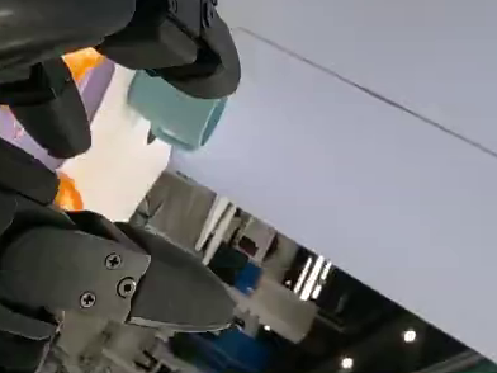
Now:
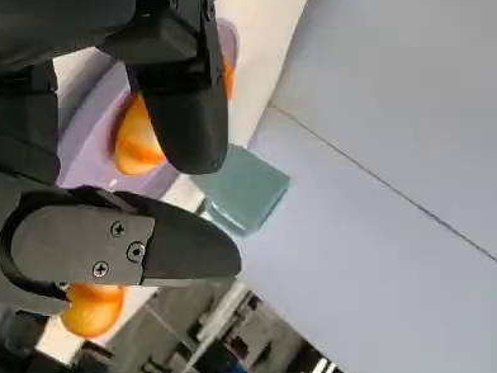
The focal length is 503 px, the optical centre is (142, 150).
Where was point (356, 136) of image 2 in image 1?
[292, 27]
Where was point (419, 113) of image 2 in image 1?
out of view
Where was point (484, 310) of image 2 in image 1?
[439, 178]
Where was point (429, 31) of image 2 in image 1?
out of view
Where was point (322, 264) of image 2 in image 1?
[284, 161]
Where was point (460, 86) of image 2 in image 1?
out of view
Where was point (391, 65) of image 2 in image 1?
out of view
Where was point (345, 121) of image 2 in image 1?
[278, 13]
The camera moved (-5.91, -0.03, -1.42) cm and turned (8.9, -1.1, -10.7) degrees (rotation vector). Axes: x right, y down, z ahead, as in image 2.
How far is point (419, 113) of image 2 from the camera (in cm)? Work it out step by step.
In image 1: out of view, so can't triangulate
Depth by eye ≈ 53.0 cm
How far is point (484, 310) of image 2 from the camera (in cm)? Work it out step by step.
In image 1: (439, 178)
Lens distortion: too large to triangulate
Depth by eye ≈ 57.6 cm
